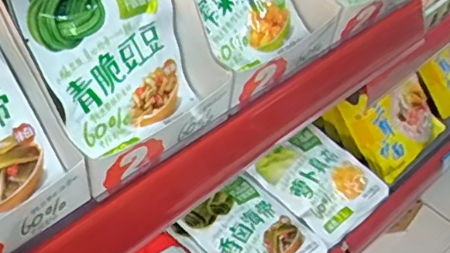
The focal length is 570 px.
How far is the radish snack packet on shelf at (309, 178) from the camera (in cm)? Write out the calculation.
Endpoints: (278, 142), (363, 220)
Actual span ≈ 16.0 cm
Span in the image = √((363 - 278)² + (220 - 142)²) = 115 px
Depth = focal length × actual span / span in the image = 570 × 16.0 / 115 = 79.3 cm
